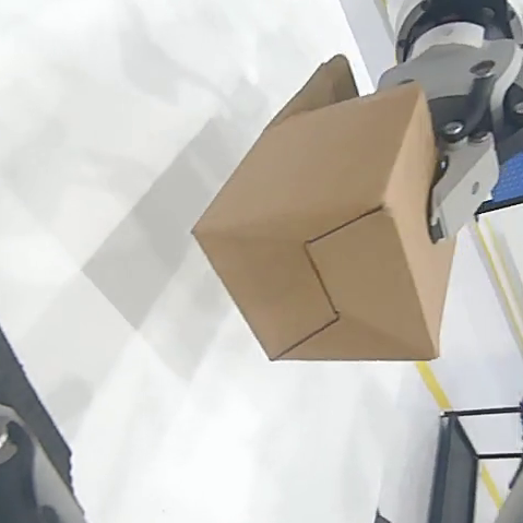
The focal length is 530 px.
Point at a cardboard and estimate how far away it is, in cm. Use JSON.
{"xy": [317, 240], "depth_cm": 18.4}
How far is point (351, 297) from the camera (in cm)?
19.9
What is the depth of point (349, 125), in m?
0.215
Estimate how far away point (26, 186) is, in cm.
23.8
